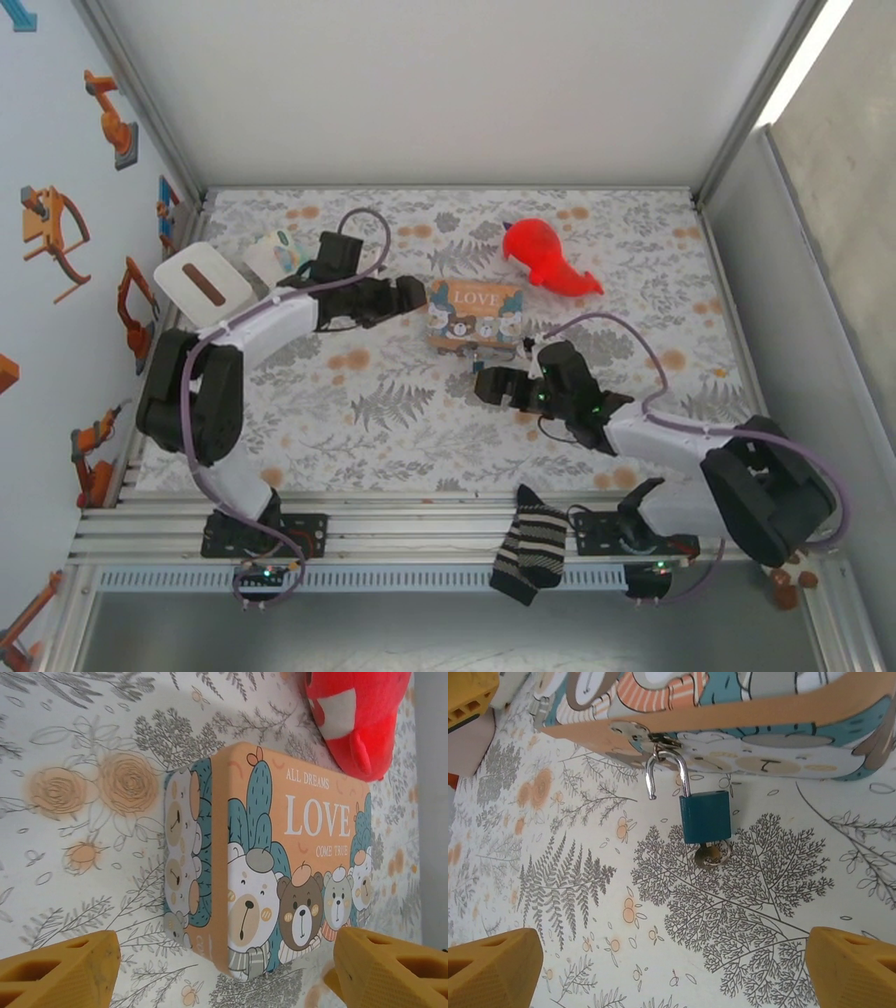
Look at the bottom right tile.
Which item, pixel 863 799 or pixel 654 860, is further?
pixel 654 860

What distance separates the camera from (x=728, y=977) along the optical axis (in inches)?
5.48

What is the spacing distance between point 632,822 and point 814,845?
12.1 centimetres

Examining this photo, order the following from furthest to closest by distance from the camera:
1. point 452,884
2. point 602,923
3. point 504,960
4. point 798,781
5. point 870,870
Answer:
point 452,884, point 602,923, point 798,781, point 870,870, point 504,960

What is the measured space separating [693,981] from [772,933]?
5.2 centimetres

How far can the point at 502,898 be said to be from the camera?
325 mm

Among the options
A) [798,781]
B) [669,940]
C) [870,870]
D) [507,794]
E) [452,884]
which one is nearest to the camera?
[870,870]

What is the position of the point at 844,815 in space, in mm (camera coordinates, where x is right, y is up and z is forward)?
(73, 11, 119)

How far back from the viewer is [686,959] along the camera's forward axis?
0.512 ft

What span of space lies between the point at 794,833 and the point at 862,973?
72 millimetres

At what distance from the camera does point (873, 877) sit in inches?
4.28

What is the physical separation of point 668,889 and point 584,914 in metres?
0.088

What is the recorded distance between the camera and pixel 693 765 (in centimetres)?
15.7

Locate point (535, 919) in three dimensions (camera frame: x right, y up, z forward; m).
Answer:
(-0.130, -0.075, 0.268)

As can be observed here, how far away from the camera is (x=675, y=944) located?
16.3 centimetres

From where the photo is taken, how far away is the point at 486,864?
0.376 metres

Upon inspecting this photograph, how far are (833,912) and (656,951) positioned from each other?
0.100 m

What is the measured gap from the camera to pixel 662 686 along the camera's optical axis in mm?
94

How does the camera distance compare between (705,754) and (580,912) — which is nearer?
(705,754)

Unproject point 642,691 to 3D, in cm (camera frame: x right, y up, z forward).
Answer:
(-1.1, 5.3, 10.1)

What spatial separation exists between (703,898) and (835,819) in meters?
0.076

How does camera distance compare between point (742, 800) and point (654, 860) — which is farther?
point (654, 860)

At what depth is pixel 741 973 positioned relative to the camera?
0.444 ft
